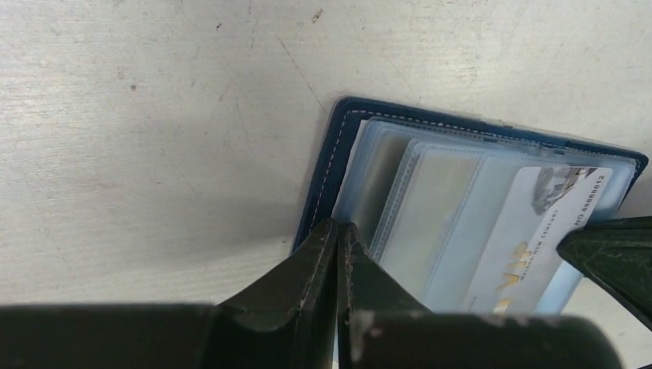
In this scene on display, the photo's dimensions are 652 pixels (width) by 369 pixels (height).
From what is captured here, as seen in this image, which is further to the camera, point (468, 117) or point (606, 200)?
point (606, 200)

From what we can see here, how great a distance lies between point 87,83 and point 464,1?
108mm

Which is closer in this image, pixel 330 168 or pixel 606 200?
pixel 330 168

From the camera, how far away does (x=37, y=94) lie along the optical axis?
0.110 metres

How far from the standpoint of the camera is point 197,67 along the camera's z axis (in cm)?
11.7

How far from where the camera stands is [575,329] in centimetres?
3.1

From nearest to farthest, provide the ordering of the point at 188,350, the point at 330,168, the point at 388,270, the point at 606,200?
the point at 188,350 → the point at 330,168 → the point at 388,270 → the point at 606,200

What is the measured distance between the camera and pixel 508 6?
133mm

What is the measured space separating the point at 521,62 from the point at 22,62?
0.481 feet

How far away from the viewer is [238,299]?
0.081m

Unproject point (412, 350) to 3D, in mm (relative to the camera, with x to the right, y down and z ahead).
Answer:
(6, 12, 30)

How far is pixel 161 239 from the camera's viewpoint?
0.466 ft

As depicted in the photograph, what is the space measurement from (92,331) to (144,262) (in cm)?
12.0

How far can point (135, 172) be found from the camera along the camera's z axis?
0.128 m

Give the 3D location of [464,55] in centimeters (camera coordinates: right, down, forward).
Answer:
(4.6, -4.2, 13.8)

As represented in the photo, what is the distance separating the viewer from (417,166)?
5.81 inches

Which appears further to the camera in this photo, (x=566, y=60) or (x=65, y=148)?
(x=566, y=60)

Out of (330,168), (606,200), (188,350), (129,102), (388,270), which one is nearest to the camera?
(188,350)

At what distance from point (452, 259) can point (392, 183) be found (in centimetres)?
5.0

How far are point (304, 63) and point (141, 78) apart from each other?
4.4 centimetres

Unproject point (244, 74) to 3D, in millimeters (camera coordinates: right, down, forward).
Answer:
(-23, -31, 122)

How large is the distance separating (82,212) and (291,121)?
67mm

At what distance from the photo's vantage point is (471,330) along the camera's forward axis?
0.031 metres
